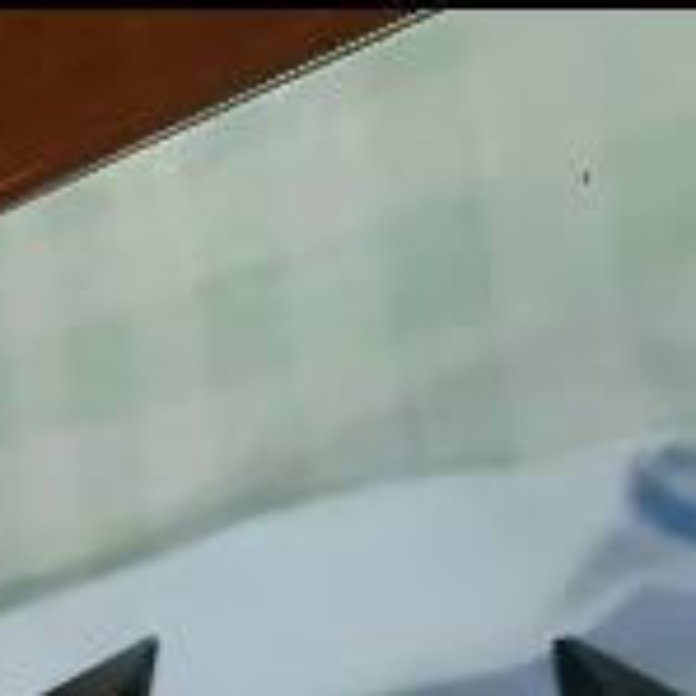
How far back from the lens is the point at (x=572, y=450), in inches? I'd estimate 12.2 inches.
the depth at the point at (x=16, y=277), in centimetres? Depth: 46.4 centimetres.
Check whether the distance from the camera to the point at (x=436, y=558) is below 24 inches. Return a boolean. true
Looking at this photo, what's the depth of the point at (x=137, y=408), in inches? Somewhere near 16.4 inches.
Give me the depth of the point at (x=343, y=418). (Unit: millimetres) The point at (x=343, y=418) sits about 359 millimetres away.
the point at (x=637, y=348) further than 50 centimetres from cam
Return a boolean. false
